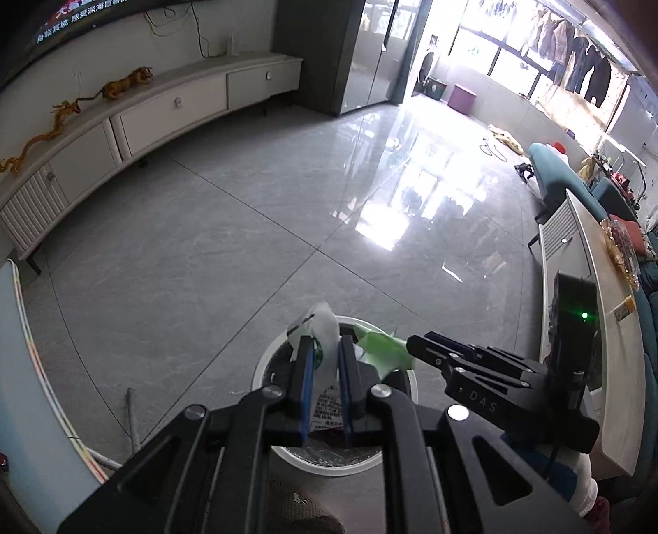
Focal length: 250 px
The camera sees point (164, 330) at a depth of 57.1 cm.
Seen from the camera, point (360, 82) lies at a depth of 129.0 cm.
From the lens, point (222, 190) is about 88.3 cm away.
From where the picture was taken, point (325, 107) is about 137.8 cm away.
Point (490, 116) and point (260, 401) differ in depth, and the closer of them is point (260, 401).
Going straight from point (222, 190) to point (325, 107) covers 99.4 cm.
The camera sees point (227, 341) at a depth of 59.5 cm.
